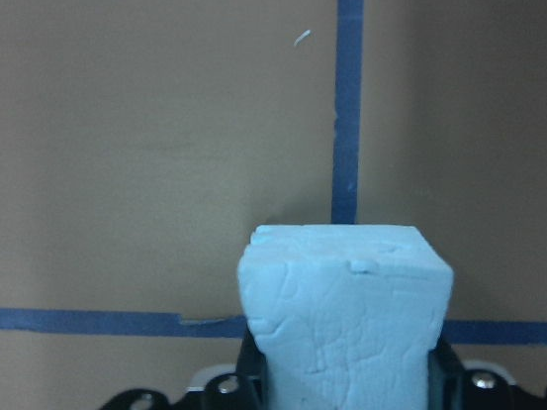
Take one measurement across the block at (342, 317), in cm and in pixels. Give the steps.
Physical size ≈ 5.5 cm
Edges: (246, 317), (443, 317)
Size in the image = 443 - 246 = 197 px
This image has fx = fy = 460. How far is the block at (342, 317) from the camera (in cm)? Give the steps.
Distance = focal length · physical size / size in the image = 460 · 5.5 / 197 = 12.8 cm
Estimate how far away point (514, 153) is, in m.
0.177
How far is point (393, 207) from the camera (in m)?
0.179
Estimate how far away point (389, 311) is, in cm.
12.7
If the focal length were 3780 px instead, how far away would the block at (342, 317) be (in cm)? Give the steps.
Distance = focal length · physical size / size in the image = 3780 · 5.5 / 197 = 105.5 cm
